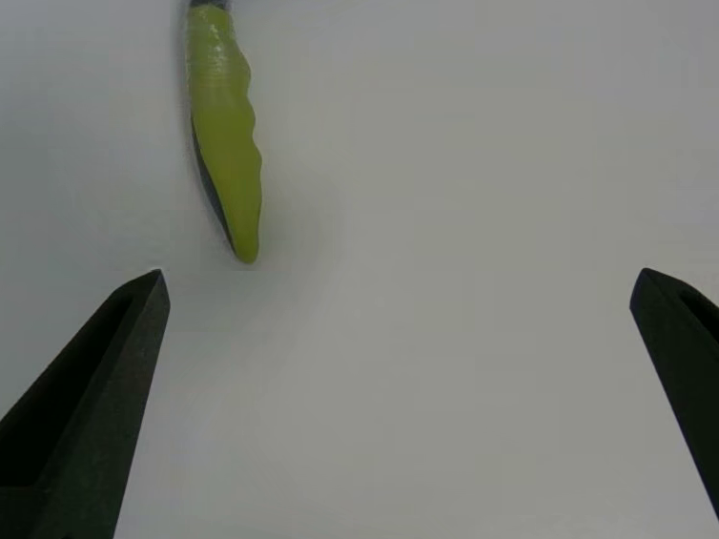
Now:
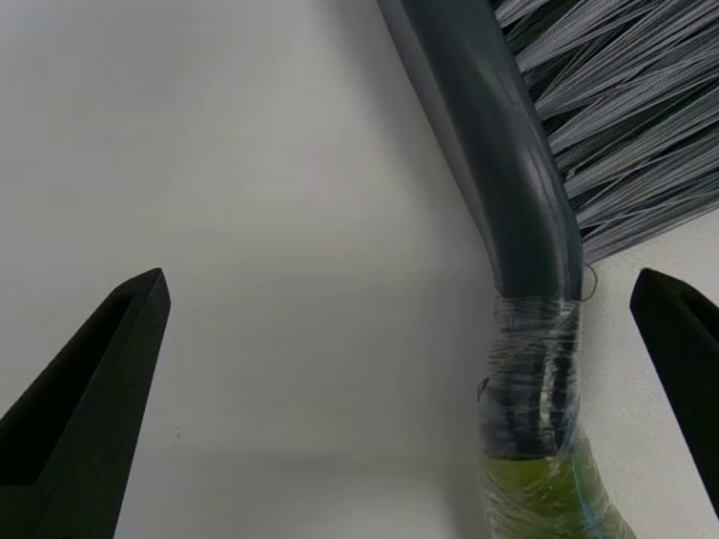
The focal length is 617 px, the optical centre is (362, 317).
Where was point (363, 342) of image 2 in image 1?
[145, 15]
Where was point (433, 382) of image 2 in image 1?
[177, 35]
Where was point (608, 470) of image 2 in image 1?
[255, 83]
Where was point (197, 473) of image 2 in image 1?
[46, 66]
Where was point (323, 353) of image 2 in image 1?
[124, 17]
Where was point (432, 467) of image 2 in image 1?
[170, 74]
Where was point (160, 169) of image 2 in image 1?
out of view
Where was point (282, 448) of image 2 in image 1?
[94, 58]
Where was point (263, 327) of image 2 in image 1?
[94, 2]
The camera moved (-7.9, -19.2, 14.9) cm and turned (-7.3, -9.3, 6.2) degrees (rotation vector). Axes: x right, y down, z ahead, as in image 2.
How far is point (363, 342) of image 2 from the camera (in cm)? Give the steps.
Match in image 1: (145, 15)
Lens distortion: small
Without the rotation = (145, 15) rotated by (7.3, 9.3, -6.2) degrees = (206, -50)
Disparity in y = -50 - 342 = -392 px
Pixels from centre = -50 - 317 = -367 px
Depth = (focal length · move down - pixels from centre · move ahead) / disparity = (617 · (-19.2) - (-367) · 14.9) / (-392) = (-11846.4 - (-5468.3)) / (-392) = -6378.1 / (-392) = 16.3 cm
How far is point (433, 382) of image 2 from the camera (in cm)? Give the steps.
Match in image 1: (177, 35)
Lens distortion: small
Without the rotation = (177, 35) rotated by (7.3, 9.3, -6.2) degrees = (239, -35)
Disparity in y = -35 - 382 = -417 px
Pixels from centre = -35 - 317 = -352 px
Depth = (focal length · move down - pixels from centre · move ahead) / disparity = (617 · (-19.2) - (-352) · 14.9) / (-417) = (-11846.4 - (-5244.8)) / (-417) = -6601.6 / (-417) = 15.8 cm
